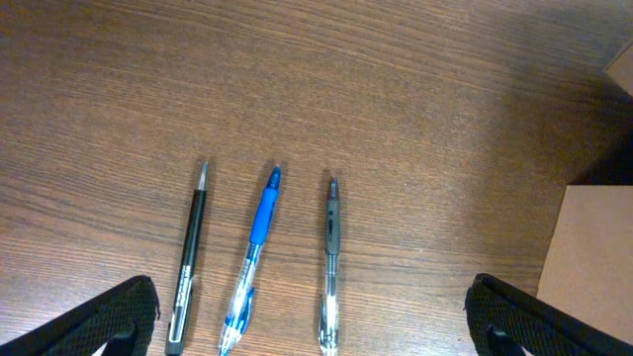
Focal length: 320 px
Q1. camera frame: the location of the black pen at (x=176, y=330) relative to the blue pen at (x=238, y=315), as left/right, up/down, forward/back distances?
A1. left 0.042 m; down 0.008 m; back 0.006 m

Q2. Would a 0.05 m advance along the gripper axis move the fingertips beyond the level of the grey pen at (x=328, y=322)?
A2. no

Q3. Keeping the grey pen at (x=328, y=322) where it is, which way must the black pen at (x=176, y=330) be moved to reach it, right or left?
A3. right

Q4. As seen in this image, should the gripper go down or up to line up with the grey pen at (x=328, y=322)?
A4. down

